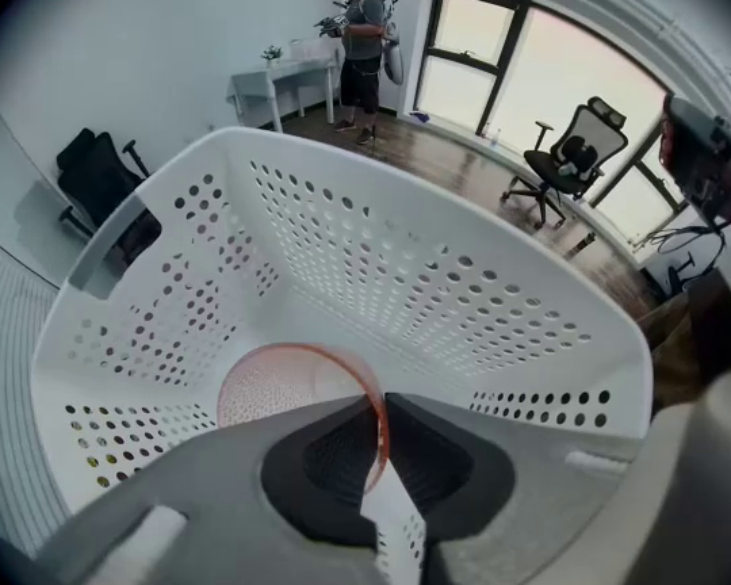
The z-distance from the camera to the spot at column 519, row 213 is 1.46 m.
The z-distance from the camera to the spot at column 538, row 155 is 1.16 m.
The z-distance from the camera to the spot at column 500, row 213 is 1.44 m.
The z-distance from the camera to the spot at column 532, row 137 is 1.57 m.
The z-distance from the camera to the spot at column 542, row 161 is 1.13 m.
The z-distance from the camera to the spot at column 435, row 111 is 2.08 m.
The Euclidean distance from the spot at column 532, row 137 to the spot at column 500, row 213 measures 1.38 m.
